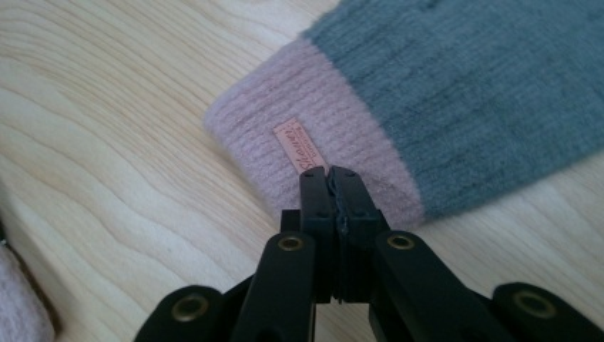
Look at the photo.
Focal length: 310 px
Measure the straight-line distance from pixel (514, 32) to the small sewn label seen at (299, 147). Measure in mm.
100
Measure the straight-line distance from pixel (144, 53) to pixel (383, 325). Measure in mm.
155
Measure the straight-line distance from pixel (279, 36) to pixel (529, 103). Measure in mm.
106
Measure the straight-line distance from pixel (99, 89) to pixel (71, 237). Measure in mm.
71
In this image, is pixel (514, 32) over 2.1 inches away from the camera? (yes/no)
yes
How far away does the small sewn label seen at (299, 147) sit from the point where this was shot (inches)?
4.4
